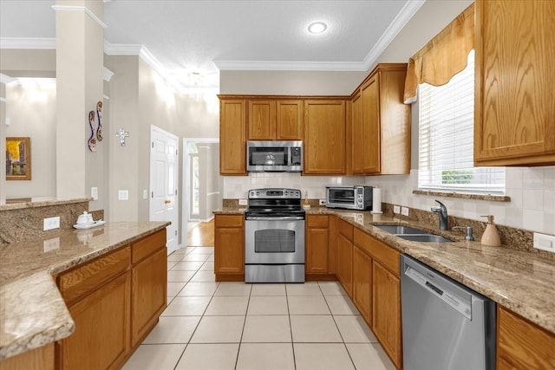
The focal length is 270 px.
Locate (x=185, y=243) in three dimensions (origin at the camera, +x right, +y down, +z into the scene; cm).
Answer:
(-177, 113, 512)

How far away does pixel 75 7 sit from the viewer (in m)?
2.29

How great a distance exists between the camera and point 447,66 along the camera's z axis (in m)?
2.05

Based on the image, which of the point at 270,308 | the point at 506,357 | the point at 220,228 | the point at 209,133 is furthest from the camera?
the point at 209,133

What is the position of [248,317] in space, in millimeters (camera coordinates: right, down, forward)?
(-277, 1263, 2541)

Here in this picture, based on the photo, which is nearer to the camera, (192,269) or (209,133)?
(192,269)

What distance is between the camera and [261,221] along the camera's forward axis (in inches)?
133

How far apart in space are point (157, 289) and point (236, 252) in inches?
49.7

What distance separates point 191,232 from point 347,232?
483 cm

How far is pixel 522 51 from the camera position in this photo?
113 cm

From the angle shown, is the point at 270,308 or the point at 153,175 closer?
the point at 270,308

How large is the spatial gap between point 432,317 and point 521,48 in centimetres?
129

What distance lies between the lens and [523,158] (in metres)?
1.15

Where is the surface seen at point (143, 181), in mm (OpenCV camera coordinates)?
(-1914, -50, 3812)

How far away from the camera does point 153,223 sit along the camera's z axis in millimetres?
2352

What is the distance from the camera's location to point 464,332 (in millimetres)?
1086

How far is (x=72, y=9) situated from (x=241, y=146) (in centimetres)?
215

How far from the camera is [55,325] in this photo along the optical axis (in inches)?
26.0

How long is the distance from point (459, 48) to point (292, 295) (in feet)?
9.05

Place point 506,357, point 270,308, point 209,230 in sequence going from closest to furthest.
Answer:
point 506,357 < point 270,308 < point 209,230

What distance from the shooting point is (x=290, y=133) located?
3781 millimetres

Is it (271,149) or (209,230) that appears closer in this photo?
(271,149)

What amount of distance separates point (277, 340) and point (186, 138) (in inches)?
157
